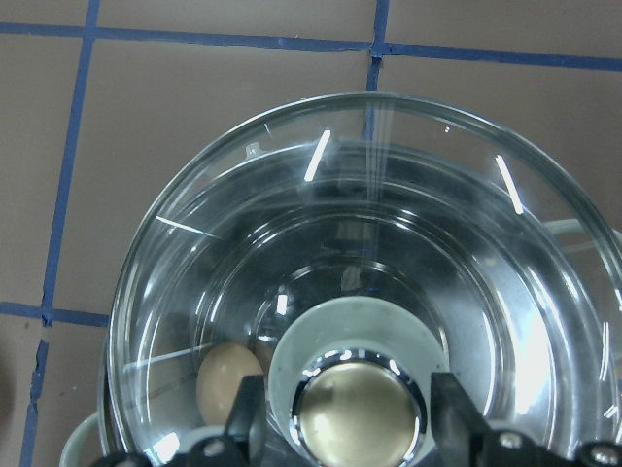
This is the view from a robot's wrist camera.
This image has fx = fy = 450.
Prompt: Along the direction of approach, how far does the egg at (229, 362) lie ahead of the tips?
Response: 100 mm

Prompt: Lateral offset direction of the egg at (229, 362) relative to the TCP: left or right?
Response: left

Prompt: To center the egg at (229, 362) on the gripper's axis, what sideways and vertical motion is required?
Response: 60 mm to the left and 28 mm down

